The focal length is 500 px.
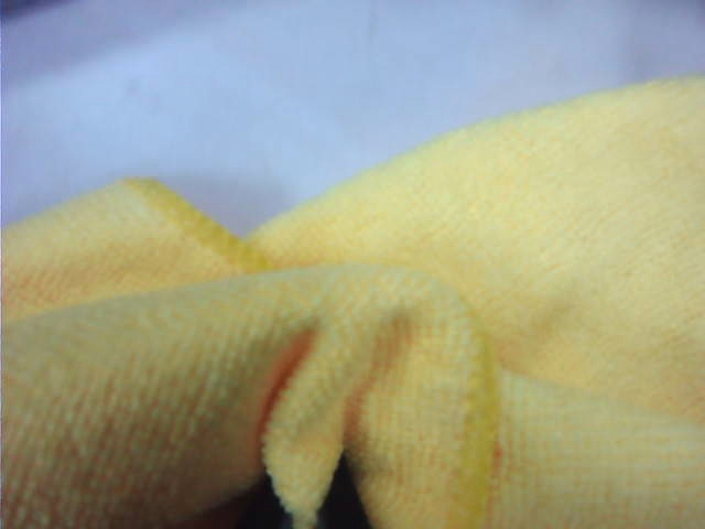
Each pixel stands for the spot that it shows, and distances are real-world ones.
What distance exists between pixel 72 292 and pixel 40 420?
4.1cm

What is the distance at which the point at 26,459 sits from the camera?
64 millimetres

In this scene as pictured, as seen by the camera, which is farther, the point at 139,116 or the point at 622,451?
the point at 139,116

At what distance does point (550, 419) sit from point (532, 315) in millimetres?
22

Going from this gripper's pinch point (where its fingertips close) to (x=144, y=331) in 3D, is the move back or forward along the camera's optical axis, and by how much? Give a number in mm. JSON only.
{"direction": "back", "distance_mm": 21}

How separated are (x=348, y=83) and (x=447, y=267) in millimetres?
50

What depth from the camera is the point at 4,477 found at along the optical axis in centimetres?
6.2

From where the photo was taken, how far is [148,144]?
11.6 centimetres

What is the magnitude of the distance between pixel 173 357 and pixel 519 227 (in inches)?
2.88

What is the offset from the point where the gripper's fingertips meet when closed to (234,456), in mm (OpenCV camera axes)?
(-11, -6, -16)

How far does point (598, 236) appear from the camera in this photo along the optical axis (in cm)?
10.7

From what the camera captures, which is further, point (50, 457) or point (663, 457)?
point (663, 457)

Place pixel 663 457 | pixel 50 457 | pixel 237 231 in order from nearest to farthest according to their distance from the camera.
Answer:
pixel 50 457
pixel 663 457
pixel 237 231

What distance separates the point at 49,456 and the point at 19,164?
0.08 meters

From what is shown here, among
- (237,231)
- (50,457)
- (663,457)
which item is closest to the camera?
(50,457)

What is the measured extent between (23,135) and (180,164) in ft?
0.12

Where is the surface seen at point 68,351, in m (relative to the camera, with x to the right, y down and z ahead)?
(-0.041, 0.012, 0.071)

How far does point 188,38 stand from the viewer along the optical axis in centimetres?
11.8

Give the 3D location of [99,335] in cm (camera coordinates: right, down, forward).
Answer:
(-3.8, 1.1, 7.4)

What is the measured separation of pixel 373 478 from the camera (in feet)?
0.26

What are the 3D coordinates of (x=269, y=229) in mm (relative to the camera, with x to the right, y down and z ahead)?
(-19, -7, 108)

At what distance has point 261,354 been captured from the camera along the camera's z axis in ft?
0.26

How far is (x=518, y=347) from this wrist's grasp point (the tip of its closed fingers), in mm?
47

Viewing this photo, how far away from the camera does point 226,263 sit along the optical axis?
0.10m

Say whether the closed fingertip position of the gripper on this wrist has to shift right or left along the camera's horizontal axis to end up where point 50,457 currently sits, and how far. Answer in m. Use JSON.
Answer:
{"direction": "left", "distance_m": 0.031}

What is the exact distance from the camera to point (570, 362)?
104 millimetres

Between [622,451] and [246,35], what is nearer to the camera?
[622,451]
